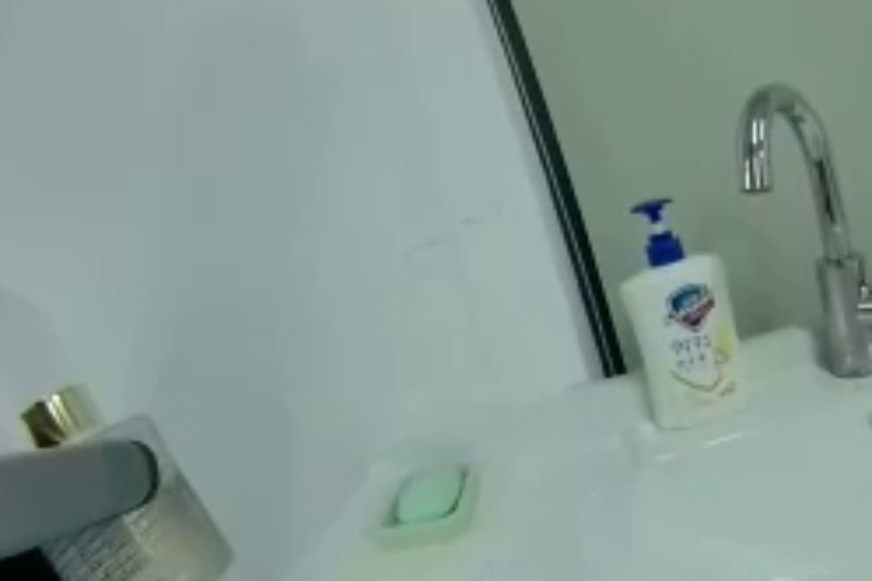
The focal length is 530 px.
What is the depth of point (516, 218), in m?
0.526
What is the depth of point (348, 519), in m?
0.491
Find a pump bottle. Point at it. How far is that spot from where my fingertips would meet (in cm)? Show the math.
Where the fingertips would meet: at (436, 580), depth: about 10.7 cm
Pump bottle: at (681, 320), depth: about 42.7 cm
Ahead = object depth - fingertip depth = 42.7 - 10.7 = 32.0 cm
Right of the fingertips: about 18.5 cm
Down from the fingertips: about -6.3 cm
Straight-line distance = sqrt(ahead^2 + right^2 + down^2) = sqrt(32.0^2 + 18.5^2 + (-6.3)^2) = 37.5 cm
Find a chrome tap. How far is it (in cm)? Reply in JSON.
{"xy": [849, 316], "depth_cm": 41.2}
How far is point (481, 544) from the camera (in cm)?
42.2
